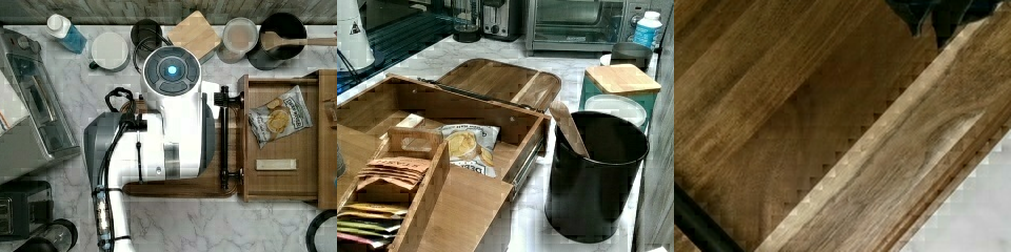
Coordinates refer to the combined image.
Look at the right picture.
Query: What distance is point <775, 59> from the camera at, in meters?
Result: Maybe 0.452 m.
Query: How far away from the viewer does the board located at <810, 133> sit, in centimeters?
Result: The board located at <810, 133> sits about 44.2 cm away.
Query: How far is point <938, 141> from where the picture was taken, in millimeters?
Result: It's roughly 436 mm from the lens.
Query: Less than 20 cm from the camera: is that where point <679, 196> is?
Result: no
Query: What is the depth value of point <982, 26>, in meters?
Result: That's 0.443 m.
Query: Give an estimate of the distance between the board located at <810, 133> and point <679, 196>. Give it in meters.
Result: 0.125 m or so.
